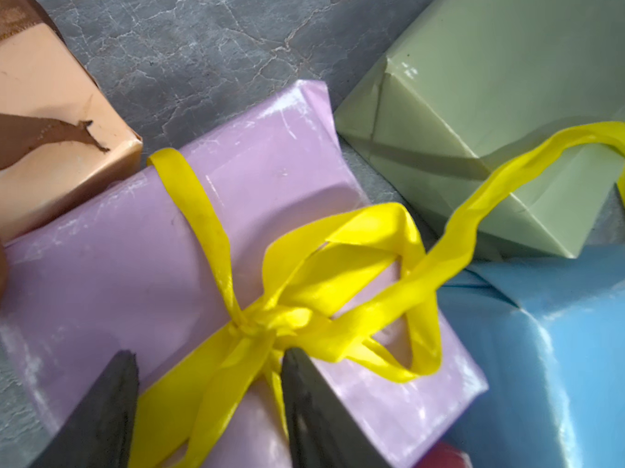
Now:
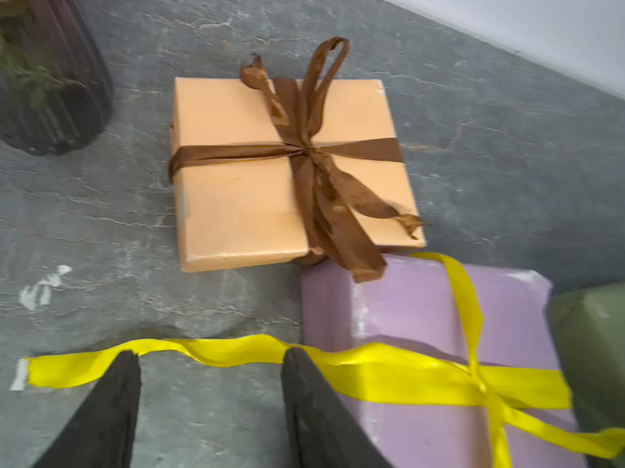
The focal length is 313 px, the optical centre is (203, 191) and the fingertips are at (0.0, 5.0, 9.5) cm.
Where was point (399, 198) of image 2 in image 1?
[60, 92]
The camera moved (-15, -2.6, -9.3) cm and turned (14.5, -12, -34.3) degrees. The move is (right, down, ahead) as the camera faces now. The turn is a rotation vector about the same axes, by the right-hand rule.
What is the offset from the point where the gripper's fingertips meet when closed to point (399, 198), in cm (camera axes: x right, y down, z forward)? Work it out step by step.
In image 1: (60, 92)
Lens distortion: small
With the camera's turn undone = (60, 92) rotated by (-14.5, 12, 34.3) degrees = (185, 136)
Shift in x = 185 - 399 = -214 px
Pixels from centre = 185 - 203 = -18 px
Depth = (focal length × move right - pixels from centre × move ahead) / shift = (313 × (-15) - (-18) × (-9.3)) / (-214) = (-4695 - 167.4) / (-214) = -4862.4 / (-214) = 22.7 cm
Right of the camera = (x - centre x) × depth / focal length = (399 - 203) × 22.7 / 313 = 14.2 cm
Down from the camera = (y - centre y) × depth / focal length = (198 - 191) × 22.7 / 313 = 0.5 cm
From the fingertips = (right, down, depth) - fingertips = (14.2, 0.5, 22.7) - (0.0, 5.0, 9.5) = (14.2, -4.5, 13.2) cm
Between the fingers? no
